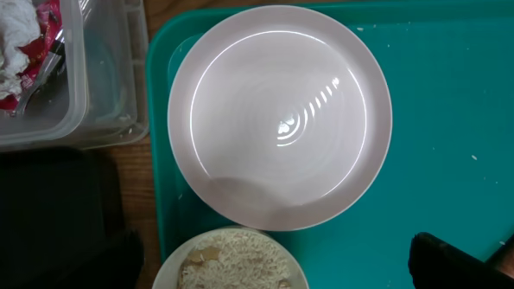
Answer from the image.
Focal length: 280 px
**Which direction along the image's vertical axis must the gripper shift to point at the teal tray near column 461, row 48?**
Up from the camera's view.

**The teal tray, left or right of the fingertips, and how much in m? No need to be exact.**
From here, 0.17 m right.

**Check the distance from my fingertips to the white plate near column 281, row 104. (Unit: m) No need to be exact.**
0.17 m.

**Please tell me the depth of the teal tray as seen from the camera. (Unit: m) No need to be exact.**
It's roughly 0.26 m from the lens.

